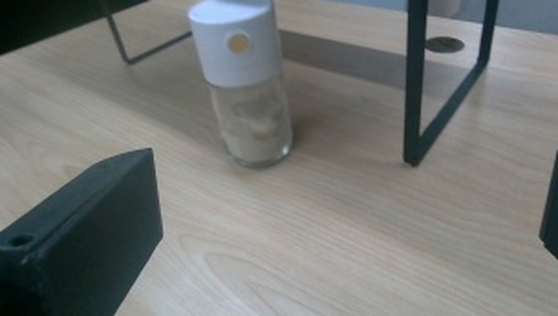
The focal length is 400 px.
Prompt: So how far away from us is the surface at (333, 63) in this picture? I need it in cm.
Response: Around 58.6 cm.

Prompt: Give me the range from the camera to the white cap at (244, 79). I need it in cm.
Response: It's roughly 34.3 cm from the lens.

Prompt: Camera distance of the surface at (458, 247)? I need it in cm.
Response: Estimated at 31.0 cm.

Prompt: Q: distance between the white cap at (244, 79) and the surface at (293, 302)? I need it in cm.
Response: Roughly 18.4 cm in a straight line.

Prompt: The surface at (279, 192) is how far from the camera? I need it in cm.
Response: 38.9 cm from the camera.

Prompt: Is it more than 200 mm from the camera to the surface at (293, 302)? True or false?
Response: true

